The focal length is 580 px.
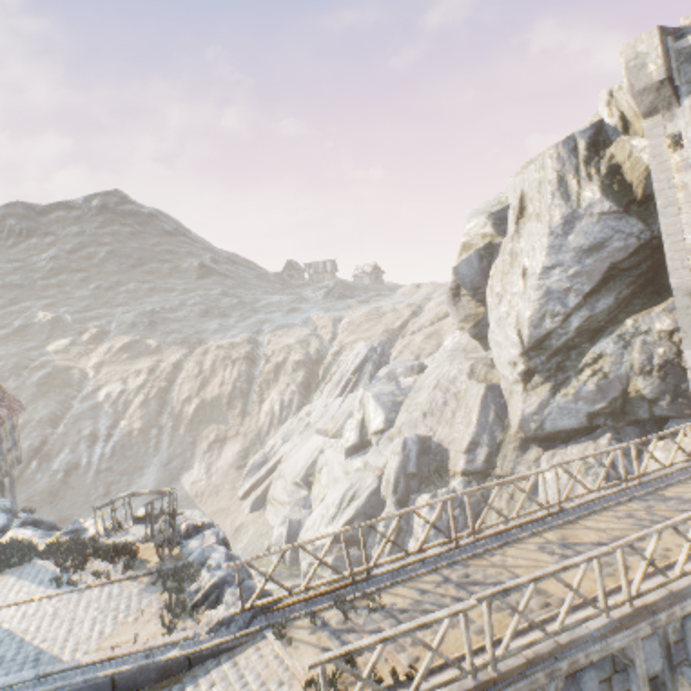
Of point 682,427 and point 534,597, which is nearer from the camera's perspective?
point 534,597

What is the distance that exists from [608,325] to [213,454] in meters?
37.9

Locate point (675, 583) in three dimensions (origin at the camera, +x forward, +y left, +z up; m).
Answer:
(12.37, -6.29, -4.49)

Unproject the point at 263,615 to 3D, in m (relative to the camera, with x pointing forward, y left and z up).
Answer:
(12.67, 1.76, -5.57)

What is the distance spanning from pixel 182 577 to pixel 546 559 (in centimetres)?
864

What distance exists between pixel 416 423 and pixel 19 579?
2525 centimetres

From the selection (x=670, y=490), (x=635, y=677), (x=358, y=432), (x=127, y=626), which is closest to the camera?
(x=635, y=677)

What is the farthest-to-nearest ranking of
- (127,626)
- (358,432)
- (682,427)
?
(358,432) > (682,427) > (127,626)

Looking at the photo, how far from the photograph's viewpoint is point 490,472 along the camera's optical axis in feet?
104

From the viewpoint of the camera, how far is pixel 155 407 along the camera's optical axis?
60.7 m

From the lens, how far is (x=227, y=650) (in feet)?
39.4

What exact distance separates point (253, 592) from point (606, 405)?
19.0 m

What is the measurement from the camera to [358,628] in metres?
12.0

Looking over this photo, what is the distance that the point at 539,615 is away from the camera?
465 inches

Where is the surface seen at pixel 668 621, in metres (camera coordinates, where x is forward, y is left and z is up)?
(11.98, -5.92, -5.03)

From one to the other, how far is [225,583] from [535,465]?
20149 mm

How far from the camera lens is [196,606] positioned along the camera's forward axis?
13.7 metres

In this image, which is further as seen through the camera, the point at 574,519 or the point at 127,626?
the point at 574,519

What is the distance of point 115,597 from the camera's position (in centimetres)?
1466

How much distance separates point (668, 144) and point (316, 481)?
30210 mm

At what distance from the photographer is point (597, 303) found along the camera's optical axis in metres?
26.5

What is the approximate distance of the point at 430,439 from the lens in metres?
35.8

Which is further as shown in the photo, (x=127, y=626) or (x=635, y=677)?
(x=127, y=626)
